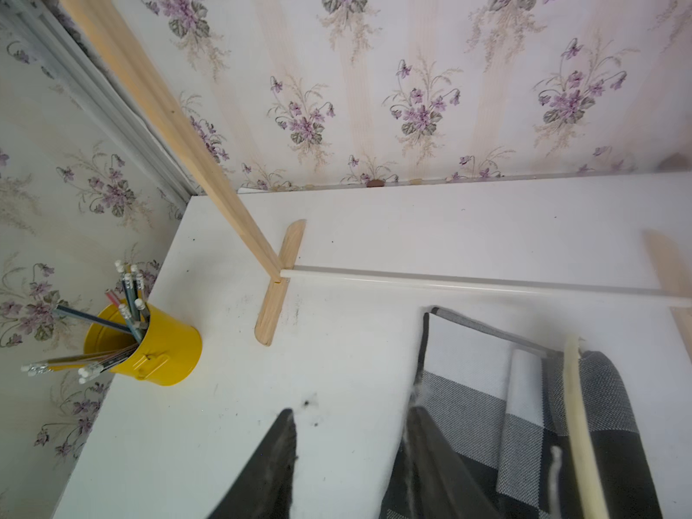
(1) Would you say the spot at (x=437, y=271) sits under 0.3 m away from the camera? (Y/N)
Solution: N
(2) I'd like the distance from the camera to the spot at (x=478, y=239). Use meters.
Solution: The camera is 0.488 m from the spot at (x=478, y=239).
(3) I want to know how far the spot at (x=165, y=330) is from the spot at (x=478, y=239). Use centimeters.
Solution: Best guess: 49.8 cm.
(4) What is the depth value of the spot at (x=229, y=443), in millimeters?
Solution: Around 409 mm.
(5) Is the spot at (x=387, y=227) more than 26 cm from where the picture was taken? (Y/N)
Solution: Y
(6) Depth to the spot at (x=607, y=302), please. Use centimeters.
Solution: Depth: 40.1 cm.
